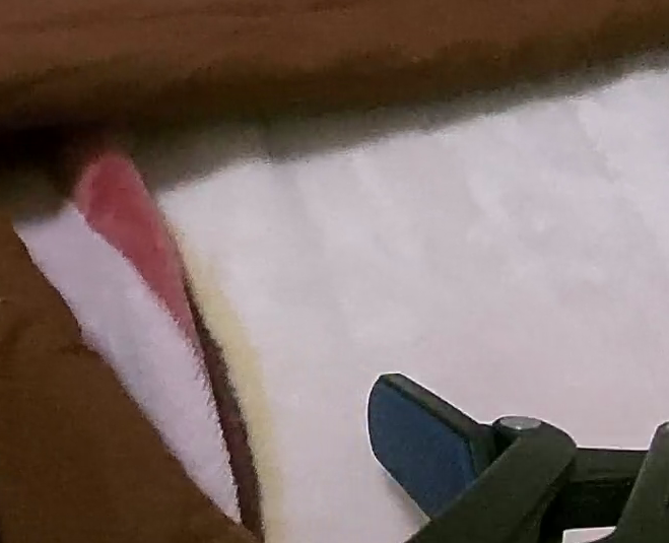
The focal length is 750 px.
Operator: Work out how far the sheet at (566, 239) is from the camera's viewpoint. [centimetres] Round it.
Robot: Around 20 centimetres.
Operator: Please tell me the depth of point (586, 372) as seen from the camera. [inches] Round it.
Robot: Around 7 inches.
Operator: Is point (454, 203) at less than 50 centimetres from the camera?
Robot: Yes.
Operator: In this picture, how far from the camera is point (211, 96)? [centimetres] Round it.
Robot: Around 19 centimetres.
